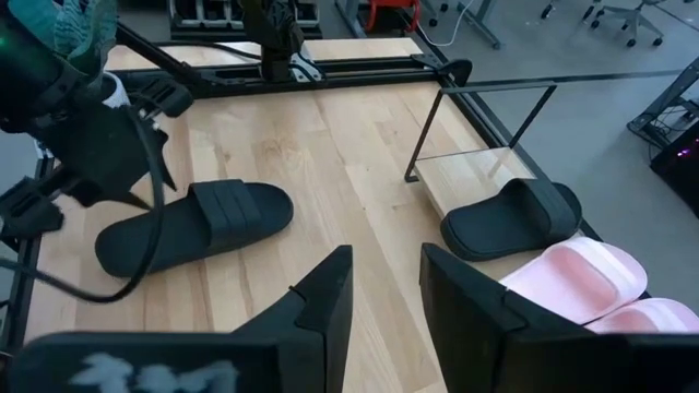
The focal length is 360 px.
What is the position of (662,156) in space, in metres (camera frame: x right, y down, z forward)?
(1.893, -0.255, 2.119)

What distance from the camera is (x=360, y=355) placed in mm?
412

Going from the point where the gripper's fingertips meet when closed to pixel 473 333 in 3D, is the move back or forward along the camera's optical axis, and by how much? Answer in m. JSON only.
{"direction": "back", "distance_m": 0.040}

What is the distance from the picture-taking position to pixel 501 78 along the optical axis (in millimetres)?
2564

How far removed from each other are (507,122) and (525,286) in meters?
2.027

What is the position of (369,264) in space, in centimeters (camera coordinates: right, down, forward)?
(2.5, 9.2, 49.1)

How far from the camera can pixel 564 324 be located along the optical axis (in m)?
0.060

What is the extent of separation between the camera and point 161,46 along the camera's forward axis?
0.727 m

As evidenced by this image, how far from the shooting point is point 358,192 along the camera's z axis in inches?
22.41

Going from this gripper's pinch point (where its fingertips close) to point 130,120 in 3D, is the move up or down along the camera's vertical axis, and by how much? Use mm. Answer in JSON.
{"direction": "up", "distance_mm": 81}

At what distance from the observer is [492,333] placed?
0.061 m

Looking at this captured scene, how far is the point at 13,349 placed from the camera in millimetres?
361

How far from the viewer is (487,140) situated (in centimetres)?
69.3

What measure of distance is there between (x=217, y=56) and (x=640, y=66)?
3735mm

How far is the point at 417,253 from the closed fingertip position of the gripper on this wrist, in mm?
418

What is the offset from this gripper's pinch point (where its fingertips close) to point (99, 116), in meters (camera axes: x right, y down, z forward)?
(-0.213, -0.085, 0.171)

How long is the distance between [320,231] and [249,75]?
14.63 inches

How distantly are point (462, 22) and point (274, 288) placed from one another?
325.1cm

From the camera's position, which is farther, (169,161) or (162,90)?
(169,161)

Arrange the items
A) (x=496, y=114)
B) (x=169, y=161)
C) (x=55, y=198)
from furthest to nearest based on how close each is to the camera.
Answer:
1. (x=496, y=114)
2. (x=169, y=161)
3. (x=55, y=198)

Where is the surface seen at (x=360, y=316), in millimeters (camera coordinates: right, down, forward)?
(12, 148, 443)

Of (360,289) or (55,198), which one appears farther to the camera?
(360,289)

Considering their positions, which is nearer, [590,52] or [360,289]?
[360,289]

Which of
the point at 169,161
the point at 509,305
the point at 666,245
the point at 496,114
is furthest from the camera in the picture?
the point at 496,114

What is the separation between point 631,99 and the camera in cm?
266.8

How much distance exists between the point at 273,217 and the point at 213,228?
0.281 ft

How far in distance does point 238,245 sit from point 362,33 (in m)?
2.448
